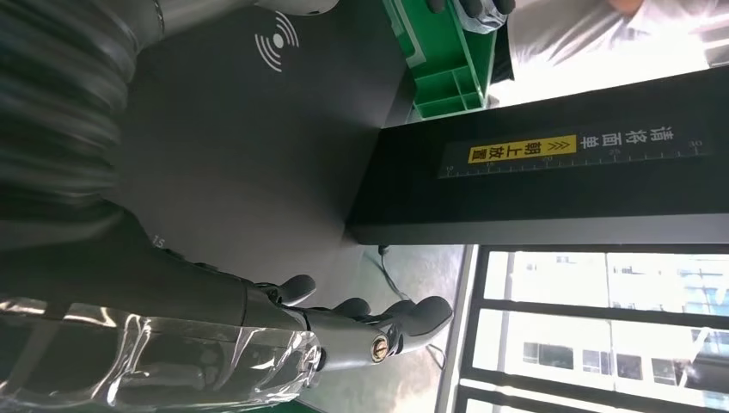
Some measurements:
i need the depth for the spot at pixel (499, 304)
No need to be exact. about 247 centimeters
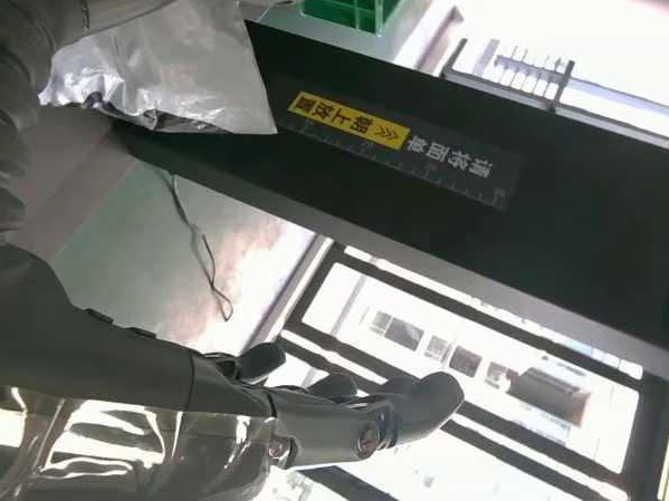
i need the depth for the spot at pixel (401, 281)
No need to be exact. about 266 centimeters
